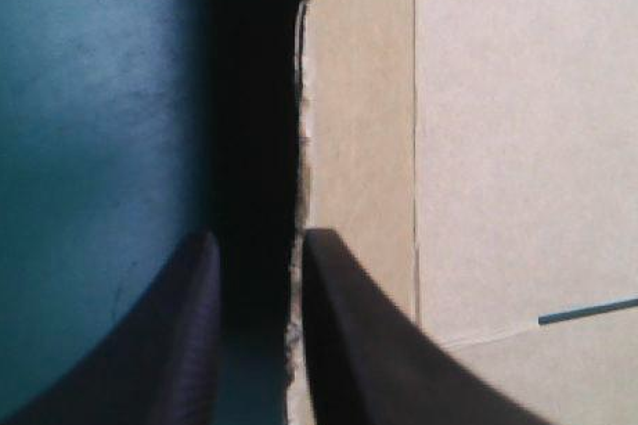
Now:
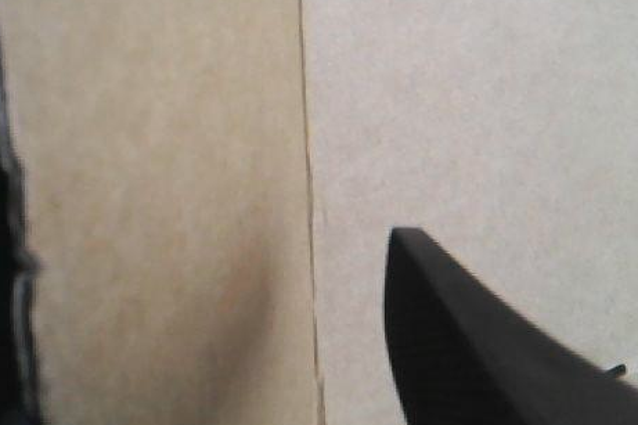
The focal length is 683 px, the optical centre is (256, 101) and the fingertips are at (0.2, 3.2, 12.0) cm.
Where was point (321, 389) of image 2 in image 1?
[417, 253]
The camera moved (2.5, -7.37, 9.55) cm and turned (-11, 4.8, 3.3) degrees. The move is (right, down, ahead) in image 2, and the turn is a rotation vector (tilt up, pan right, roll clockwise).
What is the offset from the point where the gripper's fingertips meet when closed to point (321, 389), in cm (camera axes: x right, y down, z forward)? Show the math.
Match in image 1: (417, 253)
Lens distortion: small
Corrected for the turn = (417, 253) rotated by (11, -4.8, -3.3) degrees = (359, 111)
Disparity in y = 111 - 389 = -278 px
Pixels from centre = 111 - 101 = 10 px
Depth = (focal length · move down - pixels from centre · move ahead) / disparity = (683 · (-7.37) - 10 · 9.55) / (-278) = (-5033.71 - 95.5) / (-278) = -5129.21 / (-278) = 18.5 cm
Right of the camera = (x - centre x) · depth / focal length = (321 - 256) · 18.5 / 683 = 1.8 cm
Down from the camera = (y - centre y) · depth / focal length = (389 - 101) · 18.5 / 683 = 7.8 cm
Offset = (right, down, depth) - fingertips = (1.8, 7.8, 18.5) - (0.2, 3.2, 12.0) = (1.6, 4.6, 6.5) cm
Between the fingers? no
